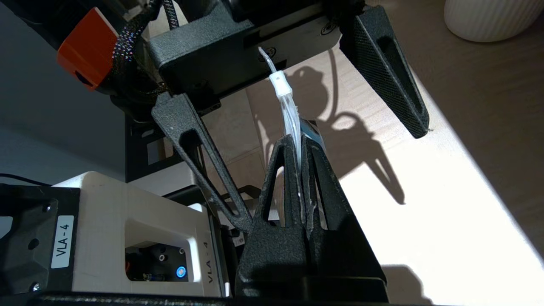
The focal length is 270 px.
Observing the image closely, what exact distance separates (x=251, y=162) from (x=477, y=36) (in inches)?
42.66

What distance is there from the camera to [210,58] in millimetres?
133

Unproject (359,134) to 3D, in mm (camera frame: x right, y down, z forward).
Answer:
(101, -23, 320)

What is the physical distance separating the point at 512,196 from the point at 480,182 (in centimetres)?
2.5

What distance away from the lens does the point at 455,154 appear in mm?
274

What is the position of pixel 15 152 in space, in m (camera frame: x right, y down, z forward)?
(-0.762, -0.005, 0.813)

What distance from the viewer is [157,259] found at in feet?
1.534

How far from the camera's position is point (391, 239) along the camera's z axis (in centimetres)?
26.5

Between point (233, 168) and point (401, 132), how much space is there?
1091 millimetres

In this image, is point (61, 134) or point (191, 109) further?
point (61, 134)

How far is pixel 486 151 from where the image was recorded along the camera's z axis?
0.871 feet

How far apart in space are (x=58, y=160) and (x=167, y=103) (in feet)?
3.304

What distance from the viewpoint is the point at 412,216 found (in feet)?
0.872

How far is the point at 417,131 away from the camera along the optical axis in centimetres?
14.8

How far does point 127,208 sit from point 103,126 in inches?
36.07

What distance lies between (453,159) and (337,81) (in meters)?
0.163

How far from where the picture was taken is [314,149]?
115mm

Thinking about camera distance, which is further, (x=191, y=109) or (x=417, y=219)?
(x=417, y=219)

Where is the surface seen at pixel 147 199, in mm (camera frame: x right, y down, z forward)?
(-150, 55, 330)

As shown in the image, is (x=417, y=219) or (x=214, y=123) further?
(x=214, y=123)

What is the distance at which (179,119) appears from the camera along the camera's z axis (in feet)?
0.437

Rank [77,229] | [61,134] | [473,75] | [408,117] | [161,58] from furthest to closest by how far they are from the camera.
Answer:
[61,134], [473,75], [77,229], [408,117], [161,58]

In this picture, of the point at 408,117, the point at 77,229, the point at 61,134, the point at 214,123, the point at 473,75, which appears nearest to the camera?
the point at 408,117
